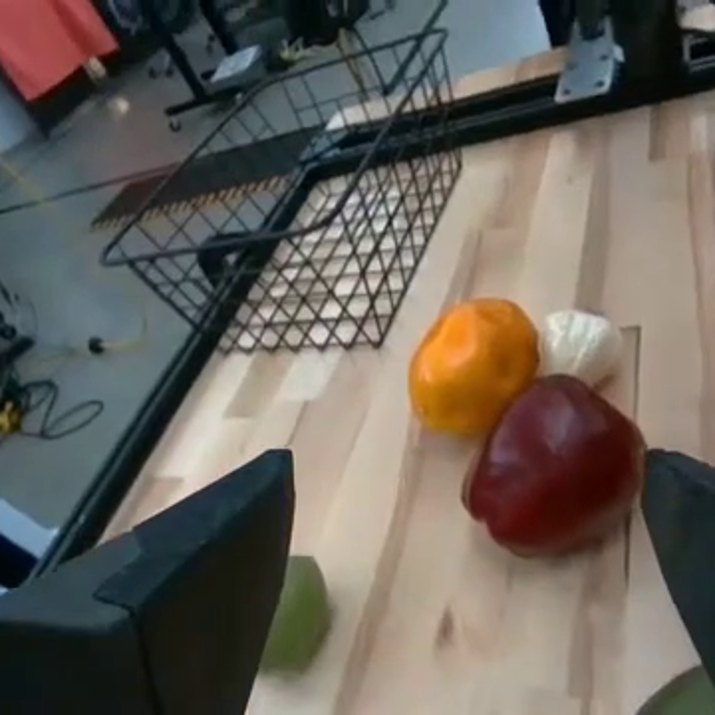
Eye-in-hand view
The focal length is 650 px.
> is the garlic bulb @ (580, 340) right of my fingertips?
yes
> fingertips short of the garlic bulb @ (580, 340) after moving the gripper 10 centimetres forward?
yes
